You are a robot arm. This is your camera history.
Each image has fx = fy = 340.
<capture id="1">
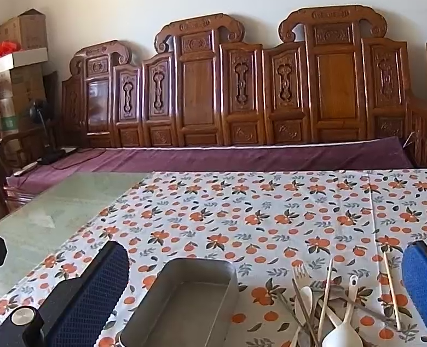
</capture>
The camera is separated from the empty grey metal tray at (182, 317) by 20 inches.
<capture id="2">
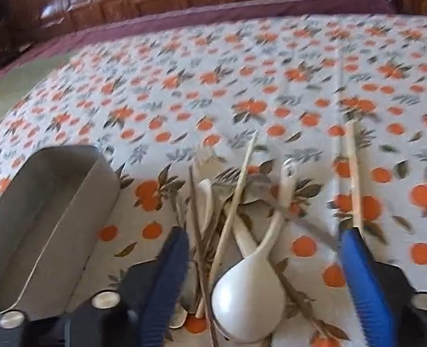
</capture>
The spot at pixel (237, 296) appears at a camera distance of 9 inches.
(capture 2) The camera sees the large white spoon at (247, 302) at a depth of 9 inches.
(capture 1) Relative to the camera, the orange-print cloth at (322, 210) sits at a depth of 29 inches.
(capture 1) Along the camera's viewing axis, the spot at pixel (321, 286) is 20 inches out.
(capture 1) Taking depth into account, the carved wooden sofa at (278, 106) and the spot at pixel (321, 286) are 47 inches apart.
